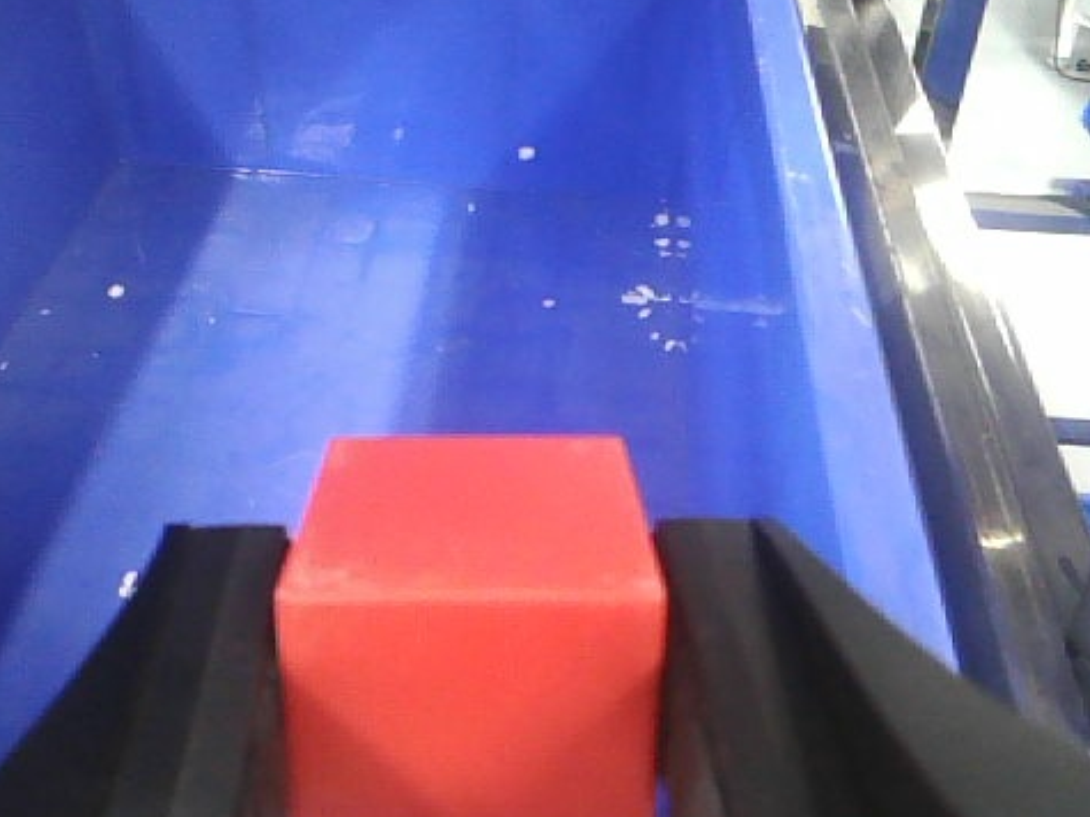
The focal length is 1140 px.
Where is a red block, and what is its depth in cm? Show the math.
Pixel: (473, 584)
Opposite edges: (278, 658), (664, 658)
Size in pixels = 664 - 278 = 386 px
True size: about 3.1 cm
Depth = focal length * true size / size in pixels = 1140 * 3.1 / 386 = 9.2 cm
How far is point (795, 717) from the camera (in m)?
0.083
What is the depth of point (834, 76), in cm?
69.6
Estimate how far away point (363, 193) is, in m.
0.604
